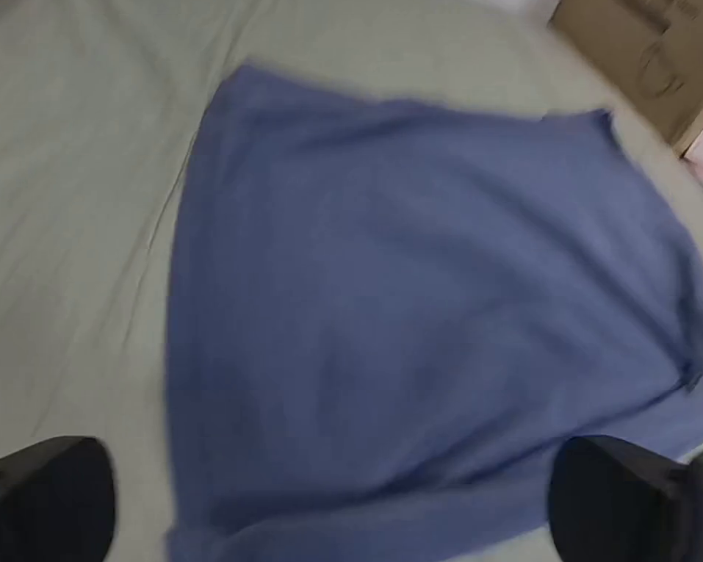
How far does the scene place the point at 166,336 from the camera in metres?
0.23

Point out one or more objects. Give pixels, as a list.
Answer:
- box (694, 29)

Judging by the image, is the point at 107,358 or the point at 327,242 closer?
the point at 107,358

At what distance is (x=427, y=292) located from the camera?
0.30 m

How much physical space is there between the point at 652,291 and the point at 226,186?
454mm

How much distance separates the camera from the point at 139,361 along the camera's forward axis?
0.721 ft

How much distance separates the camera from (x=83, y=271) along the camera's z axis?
237mm

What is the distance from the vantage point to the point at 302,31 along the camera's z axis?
19.71 inches

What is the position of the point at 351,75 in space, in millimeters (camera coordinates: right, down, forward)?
(2, -244, 456)

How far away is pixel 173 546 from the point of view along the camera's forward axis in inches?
6.75

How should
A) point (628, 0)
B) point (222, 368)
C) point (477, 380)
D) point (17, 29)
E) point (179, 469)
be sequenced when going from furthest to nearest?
1. point (628, 0)
2. point (17, 29)
3. point (477, 380)
4. point (222, 368)
5. point (179, 469)

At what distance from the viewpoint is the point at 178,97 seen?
354mm

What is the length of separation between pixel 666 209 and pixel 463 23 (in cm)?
53.2

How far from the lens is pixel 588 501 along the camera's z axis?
72 mm

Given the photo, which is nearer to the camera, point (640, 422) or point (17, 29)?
point (640, 422)

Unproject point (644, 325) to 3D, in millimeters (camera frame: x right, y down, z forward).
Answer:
(299, 50, 360)

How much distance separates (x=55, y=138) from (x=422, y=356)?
13.71 inches

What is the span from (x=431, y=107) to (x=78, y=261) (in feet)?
1.30
